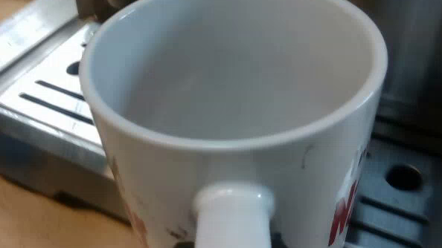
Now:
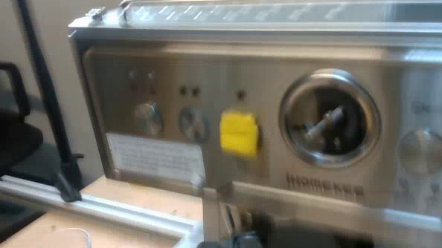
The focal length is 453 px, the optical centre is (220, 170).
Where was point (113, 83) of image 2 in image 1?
out of view
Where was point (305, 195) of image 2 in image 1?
out of view
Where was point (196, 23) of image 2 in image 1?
out of view
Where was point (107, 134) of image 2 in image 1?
out of view
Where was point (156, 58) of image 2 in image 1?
out of view
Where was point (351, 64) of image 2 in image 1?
out of view
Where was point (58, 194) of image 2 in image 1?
out of view
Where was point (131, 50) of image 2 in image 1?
out of view
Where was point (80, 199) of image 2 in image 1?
out of view
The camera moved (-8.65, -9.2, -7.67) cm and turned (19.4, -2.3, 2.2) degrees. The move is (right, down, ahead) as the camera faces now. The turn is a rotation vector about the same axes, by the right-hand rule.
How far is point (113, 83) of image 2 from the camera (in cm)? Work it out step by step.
In image 1: out of view, so can't triangulate
Depth by eye ≈ 26.2 cm
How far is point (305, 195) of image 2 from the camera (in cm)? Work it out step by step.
In image 1: out of view, so can't triangulate
Depth by eye ≈ 23.8 cm
